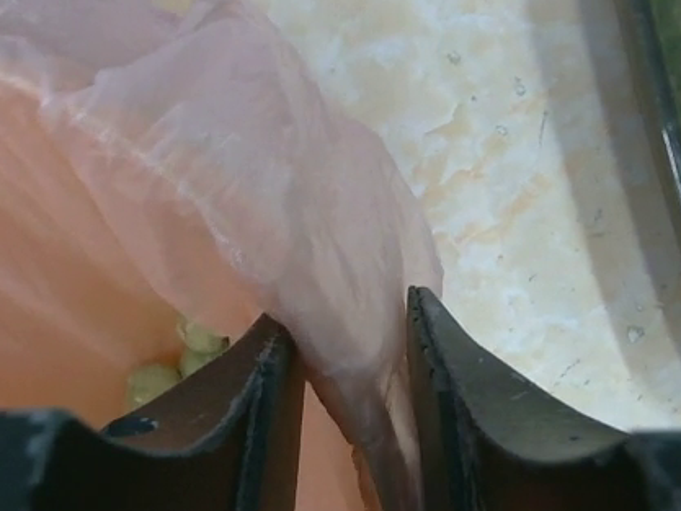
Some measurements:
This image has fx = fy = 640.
[request] Can you tell how far the spot at pixel x=494, y=133 is from the camera?
[reply] ~13.4 in
[request] The spot at pixel x=644, y=257 is how far from the camera?
[reply] ~13.2 in
[request] Identify whichever of the spot at pixel x=286, y=441 and the spot at pixel x=420, y=56 lies farther from the camera.
[reply] the spot at pixel x=420, y=56
[request] What is the distance between the camera and the spot at pixel x=605, y=144?
[reply] ~13.2 in
[request] So how far is the spot at pixel x=605, y=144 from the spot at pixel x=286, y=441?
[reply] ~11.4 in
[request] distance camera the spot at pixel x=186, y=402
[reply] ~3.4 in
[request] Please tell me the depth of the spot at pixel x=415, y=44 as seen from the camera.
[reply] ~13.5 in
